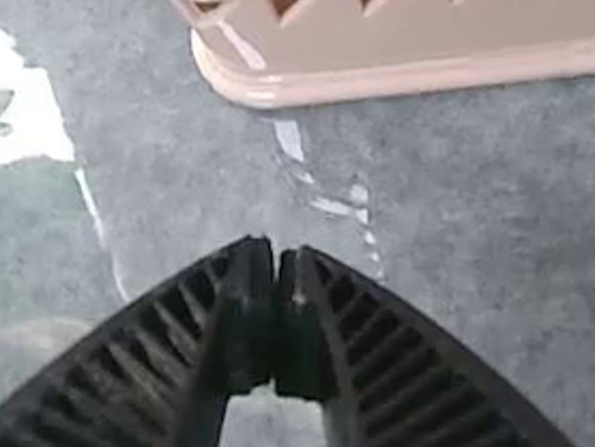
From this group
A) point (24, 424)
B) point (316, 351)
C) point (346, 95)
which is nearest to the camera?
point (24, 424)

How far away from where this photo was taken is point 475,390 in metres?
0.103

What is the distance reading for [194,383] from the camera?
0.107m

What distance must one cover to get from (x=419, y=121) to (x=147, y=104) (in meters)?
0.061

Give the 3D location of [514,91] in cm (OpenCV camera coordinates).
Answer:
(4.4, -2.6, 19.2)

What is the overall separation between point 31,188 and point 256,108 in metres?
0.051

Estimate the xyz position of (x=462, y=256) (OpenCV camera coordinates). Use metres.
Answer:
(0.031, 0.006, 0.183)

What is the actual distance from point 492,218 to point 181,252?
6.2cm

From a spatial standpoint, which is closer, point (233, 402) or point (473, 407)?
point (473, 407)

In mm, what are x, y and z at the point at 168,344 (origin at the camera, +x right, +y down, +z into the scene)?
(-15, 14, 114)

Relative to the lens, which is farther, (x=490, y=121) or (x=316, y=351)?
(x=490, y=121)

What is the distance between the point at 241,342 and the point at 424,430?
30 mm

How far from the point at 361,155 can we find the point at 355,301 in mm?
78

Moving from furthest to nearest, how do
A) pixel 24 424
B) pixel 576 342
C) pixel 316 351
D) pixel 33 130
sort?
pixel 33 130 → pixel 576 342 → pixel 316 351 → pixel 24 424

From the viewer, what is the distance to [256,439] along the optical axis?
182 mm

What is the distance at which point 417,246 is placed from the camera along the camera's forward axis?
0.186 meters

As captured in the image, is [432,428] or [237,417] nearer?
[432,428]

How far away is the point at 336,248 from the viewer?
0.190m

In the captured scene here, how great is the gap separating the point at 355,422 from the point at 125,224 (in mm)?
113

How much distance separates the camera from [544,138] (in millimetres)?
187

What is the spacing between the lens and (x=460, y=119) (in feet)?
0.632

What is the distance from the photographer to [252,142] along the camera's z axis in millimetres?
203

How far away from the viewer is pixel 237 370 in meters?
0.122
